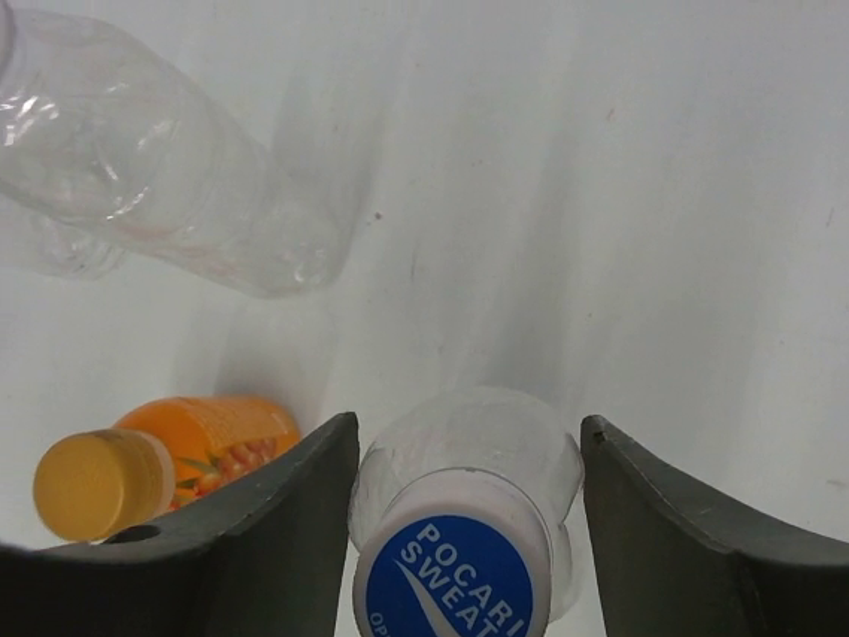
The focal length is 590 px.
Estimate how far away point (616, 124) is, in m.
0.298
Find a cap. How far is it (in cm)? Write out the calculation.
Location: (452, 578)
Edges: (354, 584), (549, 584)
Apparent size = 549 - 354 = 195 px
True size ≈ 3.5 cm
Depth = focal length · true size / apparent size = 590 · 3.5 / 195 = 10.6 cm
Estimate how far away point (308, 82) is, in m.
0.326
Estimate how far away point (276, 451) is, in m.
0.288
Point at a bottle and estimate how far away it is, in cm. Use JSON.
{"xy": [173, 451], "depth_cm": 23.0}
